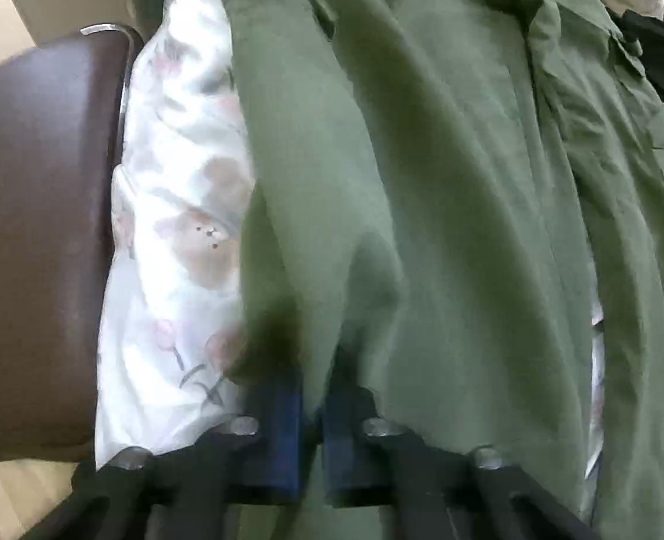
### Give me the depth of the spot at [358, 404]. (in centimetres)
Close to 9.0 cm.

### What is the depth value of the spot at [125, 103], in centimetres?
About 22.3 cm.

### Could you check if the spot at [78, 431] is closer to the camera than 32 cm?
yep

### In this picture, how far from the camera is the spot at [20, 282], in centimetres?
Maybe 17.7 cm.

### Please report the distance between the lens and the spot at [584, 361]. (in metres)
I'd say 0.193 m.

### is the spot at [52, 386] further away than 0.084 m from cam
yep

